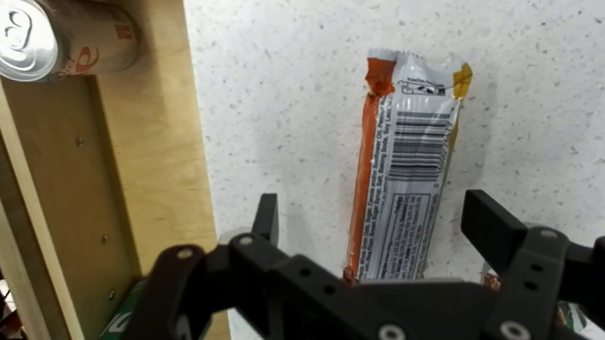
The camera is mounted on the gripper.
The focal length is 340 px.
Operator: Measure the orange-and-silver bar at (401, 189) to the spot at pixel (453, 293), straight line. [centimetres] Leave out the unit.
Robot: 7.2
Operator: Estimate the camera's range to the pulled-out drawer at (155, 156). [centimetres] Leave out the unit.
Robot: 34.7
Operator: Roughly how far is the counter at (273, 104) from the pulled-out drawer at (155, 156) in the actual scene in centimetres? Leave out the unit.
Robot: 22.1
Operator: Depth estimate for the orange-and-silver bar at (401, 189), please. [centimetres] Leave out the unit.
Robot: 15.8
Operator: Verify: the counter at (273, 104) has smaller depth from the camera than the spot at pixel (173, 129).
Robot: Yes.
